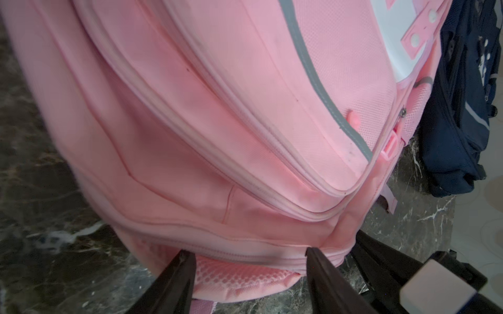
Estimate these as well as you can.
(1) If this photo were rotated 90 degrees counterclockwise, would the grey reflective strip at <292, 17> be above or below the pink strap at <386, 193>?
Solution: Below
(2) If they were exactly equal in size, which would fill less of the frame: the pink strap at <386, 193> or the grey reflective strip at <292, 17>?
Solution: The pink strap
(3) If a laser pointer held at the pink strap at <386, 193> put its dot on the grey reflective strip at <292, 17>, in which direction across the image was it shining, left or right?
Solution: Left
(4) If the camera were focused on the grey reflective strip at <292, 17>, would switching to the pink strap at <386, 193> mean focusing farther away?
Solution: Yes
